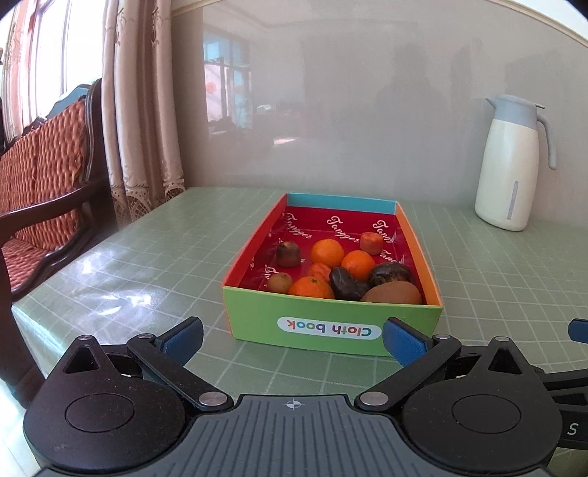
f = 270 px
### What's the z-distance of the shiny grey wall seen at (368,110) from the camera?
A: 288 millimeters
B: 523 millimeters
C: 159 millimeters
B

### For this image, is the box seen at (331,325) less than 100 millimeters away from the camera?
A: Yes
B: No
B

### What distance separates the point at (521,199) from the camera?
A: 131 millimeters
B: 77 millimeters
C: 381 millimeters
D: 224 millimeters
C

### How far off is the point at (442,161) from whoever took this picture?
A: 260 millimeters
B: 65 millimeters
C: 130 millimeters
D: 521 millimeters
D

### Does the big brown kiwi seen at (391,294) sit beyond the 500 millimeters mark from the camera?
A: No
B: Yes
A

